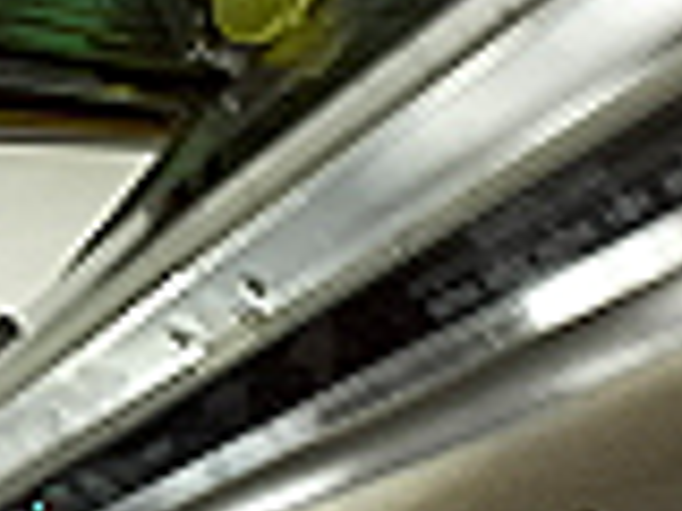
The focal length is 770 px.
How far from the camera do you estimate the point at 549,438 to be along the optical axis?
2.891ft

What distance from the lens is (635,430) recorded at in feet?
2.72

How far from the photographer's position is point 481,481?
93.3 cm

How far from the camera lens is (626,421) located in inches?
32.80

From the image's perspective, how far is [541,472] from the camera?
2.915 ft
